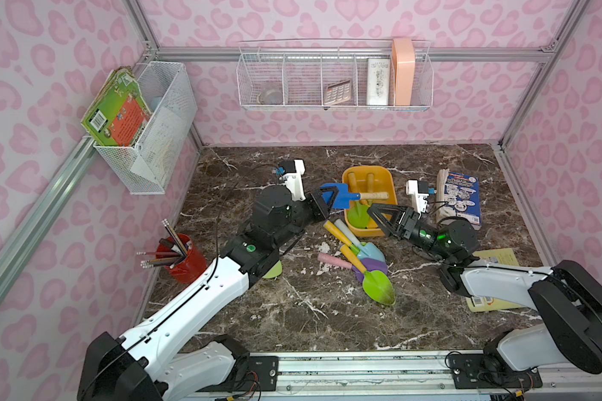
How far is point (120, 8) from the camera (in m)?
0.84
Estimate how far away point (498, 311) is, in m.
0.84
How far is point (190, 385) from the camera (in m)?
0.54
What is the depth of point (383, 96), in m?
0.95
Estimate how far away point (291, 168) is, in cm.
67.7
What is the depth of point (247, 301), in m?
0.86
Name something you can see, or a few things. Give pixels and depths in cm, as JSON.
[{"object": "white box on shelf", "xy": [378, 69], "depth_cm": 93.7}, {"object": "green red book in basket", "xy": [118, 113], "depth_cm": 73.4}, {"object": "pink box on shelf", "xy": [403, 59], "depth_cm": 82.8}, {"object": "small calculator on shelf", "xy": [340, 92], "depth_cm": 95.5}]
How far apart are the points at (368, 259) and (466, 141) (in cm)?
66.9
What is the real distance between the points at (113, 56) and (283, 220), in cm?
65.8
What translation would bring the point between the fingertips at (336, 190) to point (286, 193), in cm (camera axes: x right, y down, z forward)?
-9.1, -0.4, -16.7
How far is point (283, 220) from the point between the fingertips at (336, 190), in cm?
19.6
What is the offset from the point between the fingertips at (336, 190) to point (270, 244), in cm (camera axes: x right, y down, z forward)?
-11.9, 8.7, -16.6
